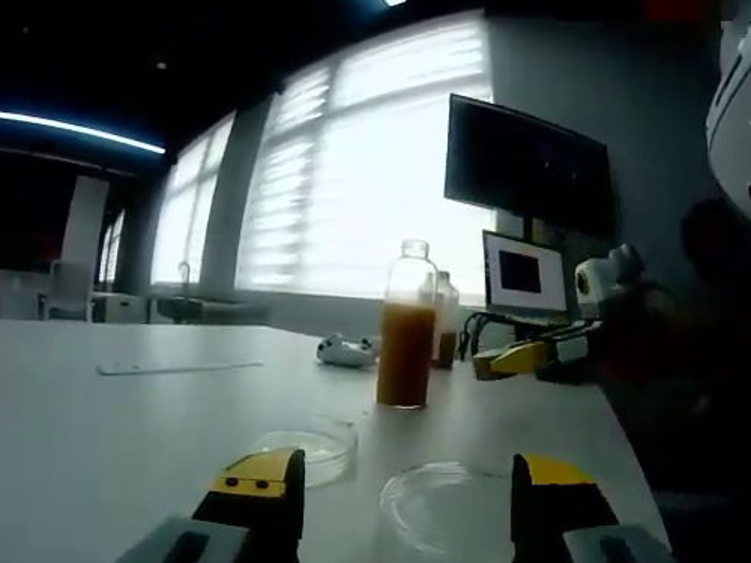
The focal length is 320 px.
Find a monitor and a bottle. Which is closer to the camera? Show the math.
Monitor: pixel (526, 161), depth: about 85.6 cm
Bottle: pixel (403, 341), depth: about 39.8 cm
Depths: 39.8 < 85.6
Answer: bottle
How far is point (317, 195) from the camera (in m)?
1.733
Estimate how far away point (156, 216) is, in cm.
326.6
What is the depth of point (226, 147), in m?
2.370
